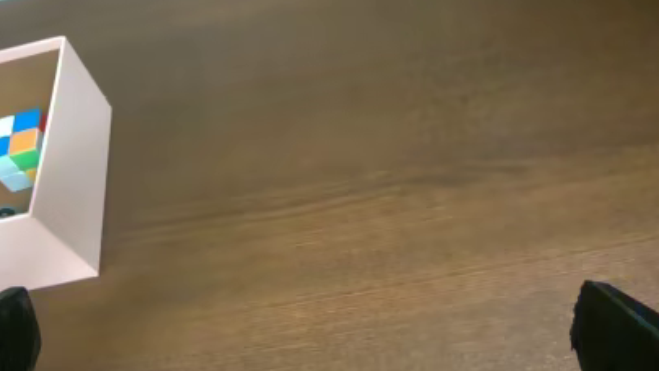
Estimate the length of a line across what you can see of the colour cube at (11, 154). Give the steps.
Actual size ≈ 6.9 cm
Opposite edges: (6, 186), (18, 113)
Size in the image = √((18 - 6)² + (186 - 113)²) = 74 px
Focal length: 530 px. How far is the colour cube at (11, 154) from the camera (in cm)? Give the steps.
Distance from the camera = focal length × actual size / size in the image = 530 × 6.9 / 74 = 49.4 cm
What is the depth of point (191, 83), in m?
0.553
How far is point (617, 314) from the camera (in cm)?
7.9
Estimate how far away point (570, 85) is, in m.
0.474
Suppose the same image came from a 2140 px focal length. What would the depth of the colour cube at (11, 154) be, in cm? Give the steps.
Distance from the camera = focal length × actual size / size in the image = 2140 × 6.9 / 74 = 199.5 cm
